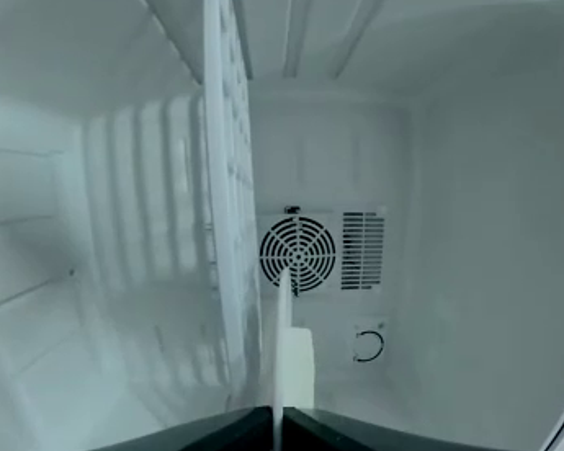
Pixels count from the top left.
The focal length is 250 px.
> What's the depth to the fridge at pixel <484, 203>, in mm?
182 mm
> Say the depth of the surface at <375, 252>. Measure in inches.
11 in
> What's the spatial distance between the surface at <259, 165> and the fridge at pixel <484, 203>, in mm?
225 mm
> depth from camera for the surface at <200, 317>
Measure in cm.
29 cm
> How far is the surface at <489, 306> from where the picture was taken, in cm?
17 cm
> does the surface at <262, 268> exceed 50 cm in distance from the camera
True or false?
False
